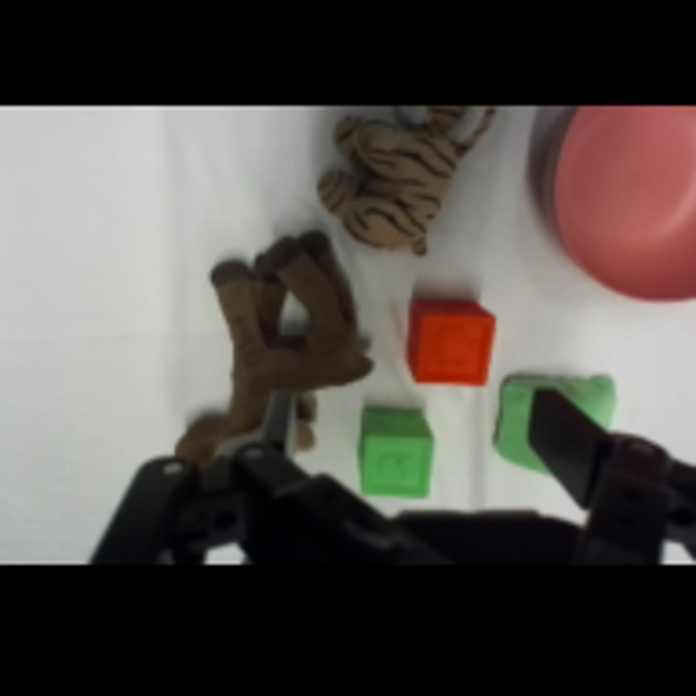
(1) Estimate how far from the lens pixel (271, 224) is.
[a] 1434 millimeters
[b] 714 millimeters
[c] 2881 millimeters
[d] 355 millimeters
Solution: d
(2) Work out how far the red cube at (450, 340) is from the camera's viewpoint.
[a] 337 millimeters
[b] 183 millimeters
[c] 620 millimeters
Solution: a
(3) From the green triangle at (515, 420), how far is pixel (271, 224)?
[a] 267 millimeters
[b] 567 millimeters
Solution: a
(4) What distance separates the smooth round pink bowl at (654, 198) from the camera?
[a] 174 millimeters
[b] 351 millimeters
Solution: b
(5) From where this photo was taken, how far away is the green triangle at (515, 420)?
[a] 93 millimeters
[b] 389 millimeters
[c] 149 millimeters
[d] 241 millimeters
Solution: b
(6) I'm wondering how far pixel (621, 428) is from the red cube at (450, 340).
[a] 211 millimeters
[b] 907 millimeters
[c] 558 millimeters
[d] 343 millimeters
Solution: a
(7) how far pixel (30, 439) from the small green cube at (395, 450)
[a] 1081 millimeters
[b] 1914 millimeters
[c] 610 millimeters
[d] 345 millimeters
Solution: d
